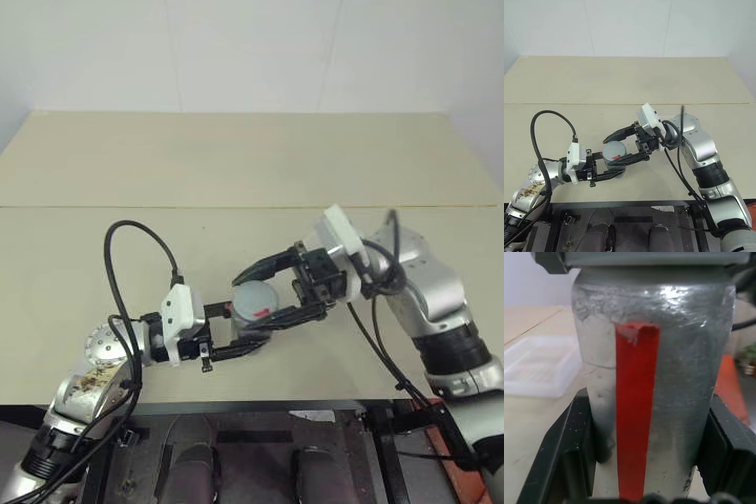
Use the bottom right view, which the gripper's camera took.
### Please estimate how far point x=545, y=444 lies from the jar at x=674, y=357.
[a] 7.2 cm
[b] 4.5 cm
[b]

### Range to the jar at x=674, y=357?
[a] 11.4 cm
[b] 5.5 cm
[b]

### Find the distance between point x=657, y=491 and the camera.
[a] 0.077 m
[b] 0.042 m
[a]

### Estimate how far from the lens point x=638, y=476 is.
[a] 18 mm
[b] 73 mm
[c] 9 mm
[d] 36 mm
[b]

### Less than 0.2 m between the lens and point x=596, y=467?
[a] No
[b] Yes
[b]

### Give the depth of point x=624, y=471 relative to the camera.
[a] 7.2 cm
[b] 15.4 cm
[a]

